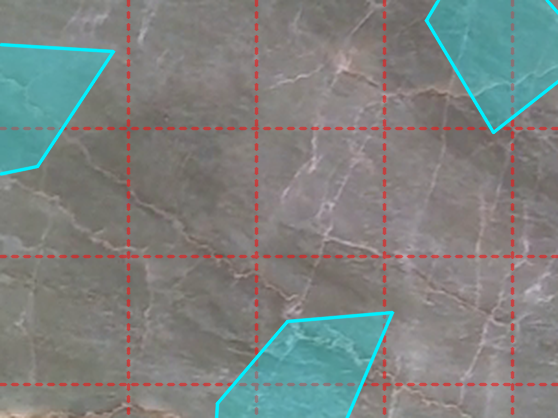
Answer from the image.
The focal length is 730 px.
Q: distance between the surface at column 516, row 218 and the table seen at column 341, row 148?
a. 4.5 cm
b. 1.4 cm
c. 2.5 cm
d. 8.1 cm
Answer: a.
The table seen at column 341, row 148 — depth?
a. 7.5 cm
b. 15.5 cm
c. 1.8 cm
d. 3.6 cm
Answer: b.
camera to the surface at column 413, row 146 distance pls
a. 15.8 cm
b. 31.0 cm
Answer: a.
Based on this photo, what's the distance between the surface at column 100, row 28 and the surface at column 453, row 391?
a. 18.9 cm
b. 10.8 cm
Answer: b.
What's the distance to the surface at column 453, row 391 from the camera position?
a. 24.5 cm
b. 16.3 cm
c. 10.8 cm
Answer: b.
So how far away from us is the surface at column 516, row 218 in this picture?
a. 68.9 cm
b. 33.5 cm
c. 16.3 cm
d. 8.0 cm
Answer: c.
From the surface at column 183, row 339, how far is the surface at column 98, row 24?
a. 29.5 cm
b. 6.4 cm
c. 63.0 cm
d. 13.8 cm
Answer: b.
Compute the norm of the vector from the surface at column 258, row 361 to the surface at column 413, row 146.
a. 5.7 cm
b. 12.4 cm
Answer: a.
